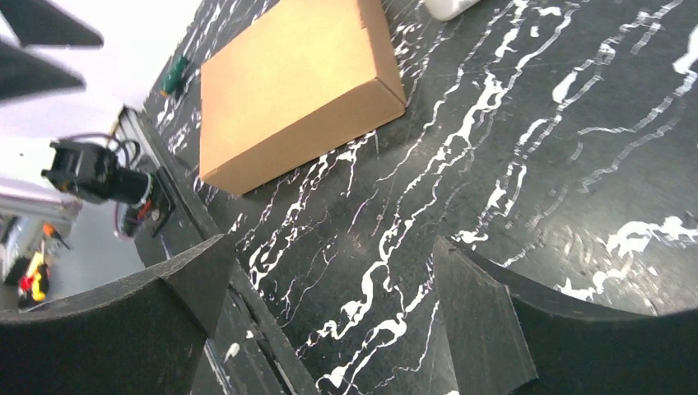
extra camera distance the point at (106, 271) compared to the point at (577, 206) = 406 millimetres
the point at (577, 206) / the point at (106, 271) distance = 750 millimetres
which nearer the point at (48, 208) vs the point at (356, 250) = the point at (356, 250)
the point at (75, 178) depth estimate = 521 millimetres
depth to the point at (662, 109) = 241 millimetres
